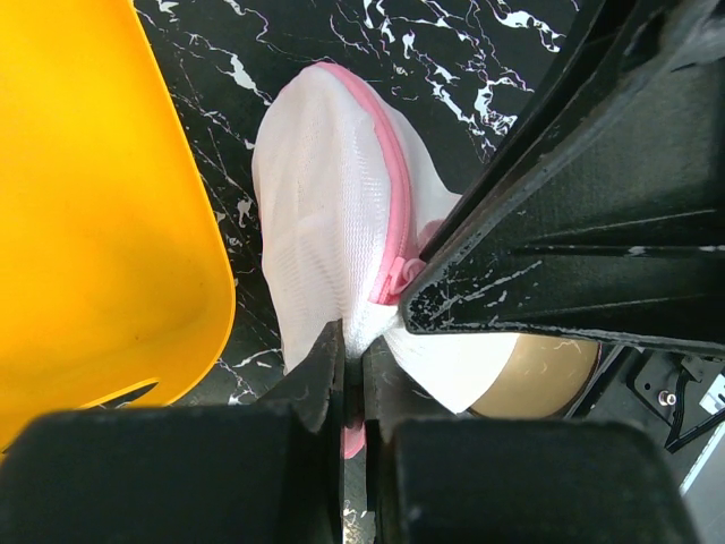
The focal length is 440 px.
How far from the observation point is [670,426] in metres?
0.400

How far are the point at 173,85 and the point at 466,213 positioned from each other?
0.942 feet

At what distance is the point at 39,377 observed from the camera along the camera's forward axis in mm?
294

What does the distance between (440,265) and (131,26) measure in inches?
8.55

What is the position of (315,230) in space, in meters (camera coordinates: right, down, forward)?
(-0.016, -0.014, 0.141)

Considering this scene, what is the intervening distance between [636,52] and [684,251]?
4.1 centimetres

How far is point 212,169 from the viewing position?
324mm

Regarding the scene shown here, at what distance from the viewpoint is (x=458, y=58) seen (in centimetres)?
36.7

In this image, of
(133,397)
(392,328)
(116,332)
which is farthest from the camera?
(116,332)

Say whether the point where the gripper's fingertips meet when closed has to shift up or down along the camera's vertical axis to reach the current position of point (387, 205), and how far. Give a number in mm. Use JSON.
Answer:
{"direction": "up", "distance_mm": 39}

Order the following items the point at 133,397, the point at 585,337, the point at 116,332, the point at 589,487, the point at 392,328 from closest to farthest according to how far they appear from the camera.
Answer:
the point at 589,487 → the point at 585,337 → the point at 392,328 → the point at 133,397 → the point at 116,332

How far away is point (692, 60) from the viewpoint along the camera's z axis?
0.218ft

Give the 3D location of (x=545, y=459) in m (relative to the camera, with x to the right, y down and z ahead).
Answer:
(0.013, 0.013, 0.032)

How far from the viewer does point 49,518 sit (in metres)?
0.029

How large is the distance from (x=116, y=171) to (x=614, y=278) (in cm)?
31.9

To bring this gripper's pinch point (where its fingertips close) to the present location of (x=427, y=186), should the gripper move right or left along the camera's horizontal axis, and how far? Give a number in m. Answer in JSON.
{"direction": "right", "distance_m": 0.023}

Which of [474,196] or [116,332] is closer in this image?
[474,196]

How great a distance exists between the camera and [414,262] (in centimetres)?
12.2

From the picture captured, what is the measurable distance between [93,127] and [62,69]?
4.3 centimetres

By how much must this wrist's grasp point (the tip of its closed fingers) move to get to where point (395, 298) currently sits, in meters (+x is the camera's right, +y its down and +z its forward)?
(0.010, -0.013, -0.030)

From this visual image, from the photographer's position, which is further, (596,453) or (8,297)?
(8,297)

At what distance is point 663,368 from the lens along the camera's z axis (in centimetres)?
39.5

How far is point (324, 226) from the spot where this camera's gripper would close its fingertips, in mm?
38

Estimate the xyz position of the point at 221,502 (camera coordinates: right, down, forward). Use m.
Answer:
(-0.010, 0.015, 0.030)

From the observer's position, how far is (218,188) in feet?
1.065

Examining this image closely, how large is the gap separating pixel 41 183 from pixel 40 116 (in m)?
0.045
